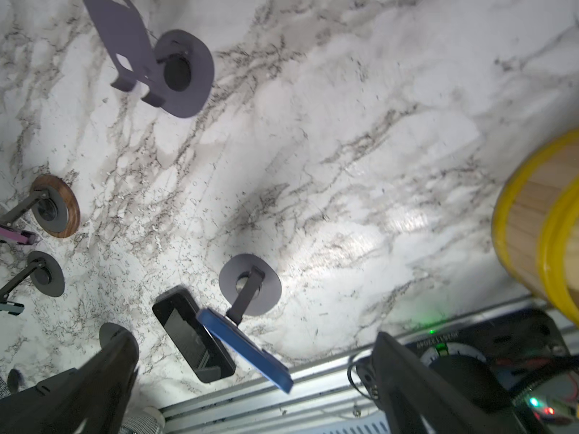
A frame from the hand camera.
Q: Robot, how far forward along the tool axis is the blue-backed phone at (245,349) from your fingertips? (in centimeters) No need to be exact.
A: 3
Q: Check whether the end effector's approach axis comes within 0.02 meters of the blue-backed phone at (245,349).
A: no
